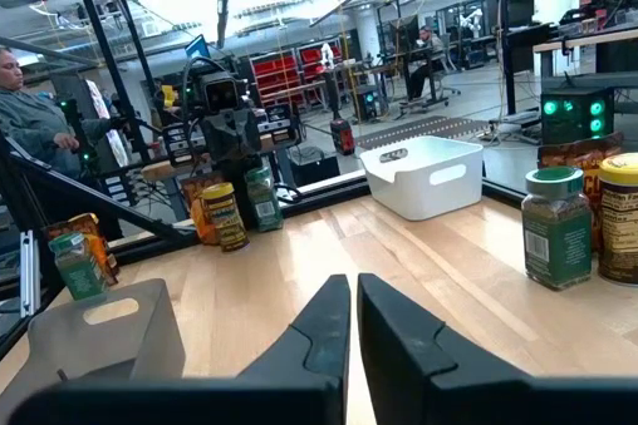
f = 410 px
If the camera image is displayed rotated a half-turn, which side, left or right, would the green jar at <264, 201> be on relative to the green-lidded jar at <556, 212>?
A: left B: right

B

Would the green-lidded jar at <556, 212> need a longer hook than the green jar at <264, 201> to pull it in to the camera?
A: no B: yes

A

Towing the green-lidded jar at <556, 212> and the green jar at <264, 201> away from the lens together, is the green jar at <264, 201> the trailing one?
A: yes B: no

B

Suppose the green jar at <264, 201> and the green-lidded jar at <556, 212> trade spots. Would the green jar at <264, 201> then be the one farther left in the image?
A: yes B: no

B

